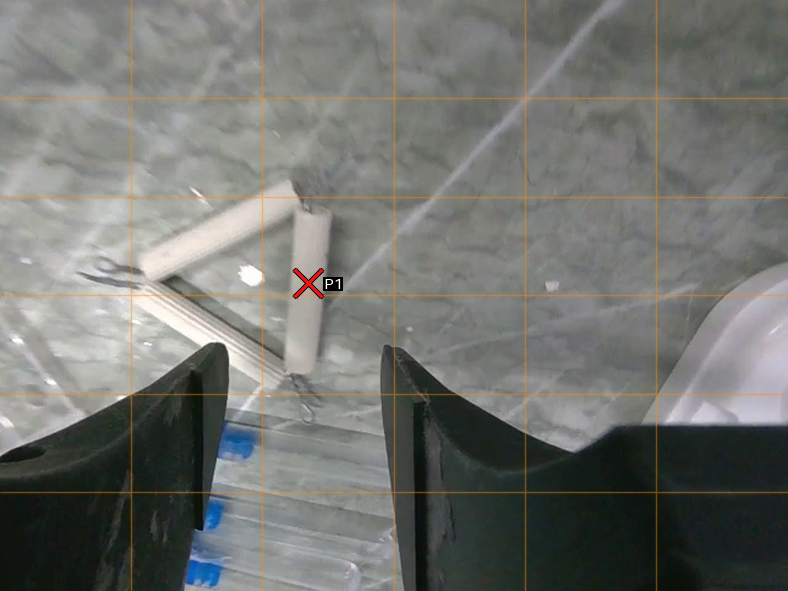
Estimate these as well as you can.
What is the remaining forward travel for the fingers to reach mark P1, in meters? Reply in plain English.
Close to 0.033 meters.

